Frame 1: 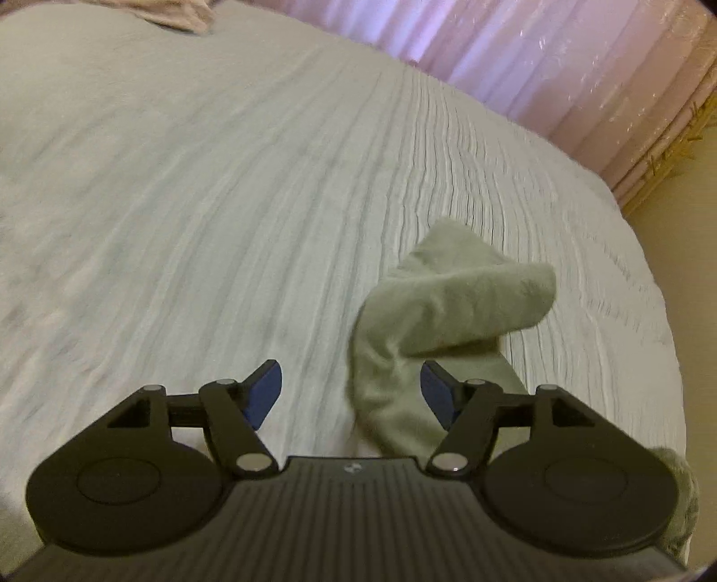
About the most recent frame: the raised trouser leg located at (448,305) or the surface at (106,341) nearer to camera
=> The surface at (106,341).
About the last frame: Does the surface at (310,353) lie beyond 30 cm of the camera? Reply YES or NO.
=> NO.
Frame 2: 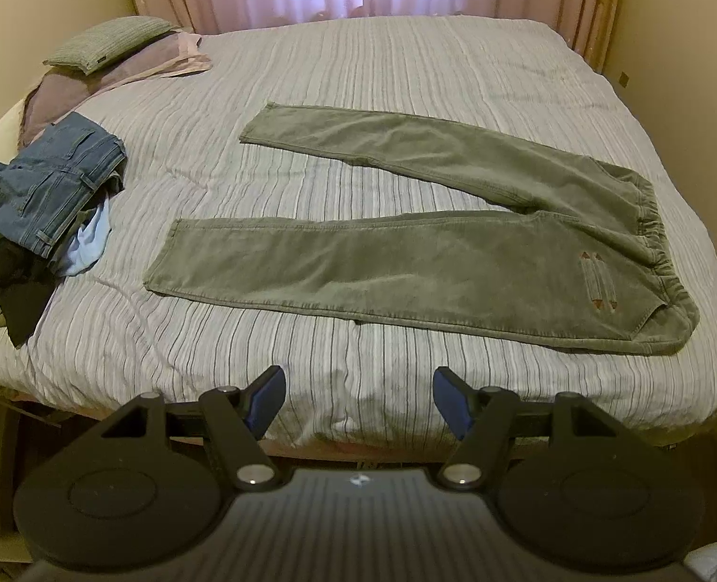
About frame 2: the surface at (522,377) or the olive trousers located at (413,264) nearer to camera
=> The surface at (522,377).
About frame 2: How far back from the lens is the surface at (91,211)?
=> 55.5 cm.
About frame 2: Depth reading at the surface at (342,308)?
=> 45.2 cm.
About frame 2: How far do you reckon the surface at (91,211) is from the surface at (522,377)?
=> 80.2 cm.
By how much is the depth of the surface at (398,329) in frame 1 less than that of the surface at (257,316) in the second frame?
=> 20.4 cm.
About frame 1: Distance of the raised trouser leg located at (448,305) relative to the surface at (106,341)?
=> 25.1 cm.
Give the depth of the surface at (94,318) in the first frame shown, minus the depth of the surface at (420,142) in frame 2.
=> -46.7 cm.
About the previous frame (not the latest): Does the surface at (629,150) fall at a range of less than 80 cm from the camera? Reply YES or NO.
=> NO.
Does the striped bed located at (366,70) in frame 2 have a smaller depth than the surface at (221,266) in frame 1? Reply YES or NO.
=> NO.
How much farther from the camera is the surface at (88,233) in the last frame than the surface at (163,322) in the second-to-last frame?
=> 34.2 cm.
